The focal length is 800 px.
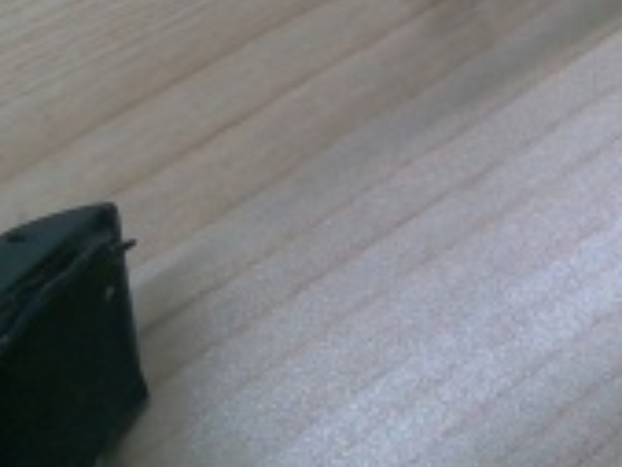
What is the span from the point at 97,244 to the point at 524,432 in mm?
52

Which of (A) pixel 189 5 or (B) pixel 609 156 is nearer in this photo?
(B) pixel 609 156

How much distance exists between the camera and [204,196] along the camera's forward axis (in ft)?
0.364

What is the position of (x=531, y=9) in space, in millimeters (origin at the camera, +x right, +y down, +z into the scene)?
(34, -34, 116)

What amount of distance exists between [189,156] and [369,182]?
0.083 ft

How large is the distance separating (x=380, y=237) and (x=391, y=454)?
0.090ft

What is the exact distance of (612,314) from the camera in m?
0.096

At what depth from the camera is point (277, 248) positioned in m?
0.106

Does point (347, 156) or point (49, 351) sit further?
point (347, 156)

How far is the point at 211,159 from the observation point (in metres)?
0.113

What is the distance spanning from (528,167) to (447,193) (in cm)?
1.2

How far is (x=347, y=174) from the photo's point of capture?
109mm

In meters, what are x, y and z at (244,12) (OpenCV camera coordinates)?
(-0.010, -0.034, 0.123)

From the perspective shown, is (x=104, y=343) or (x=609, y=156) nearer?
(x=104, y=343)

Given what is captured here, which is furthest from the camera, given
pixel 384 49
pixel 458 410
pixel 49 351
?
pixel 384 49

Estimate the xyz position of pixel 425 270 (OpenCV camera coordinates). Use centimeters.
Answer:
(1.5, 0.5, 10.2)

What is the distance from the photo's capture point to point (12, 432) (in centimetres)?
7.0

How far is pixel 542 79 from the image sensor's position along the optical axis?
111 mm

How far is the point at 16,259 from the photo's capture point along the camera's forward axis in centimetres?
7.4

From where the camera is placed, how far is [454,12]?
0.118m

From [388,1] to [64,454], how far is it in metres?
0.078

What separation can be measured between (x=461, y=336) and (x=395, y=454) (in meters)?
0.016

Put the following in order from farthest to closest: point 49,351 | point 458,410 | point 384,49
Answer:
point 384,49
point 458,410
point 49,351
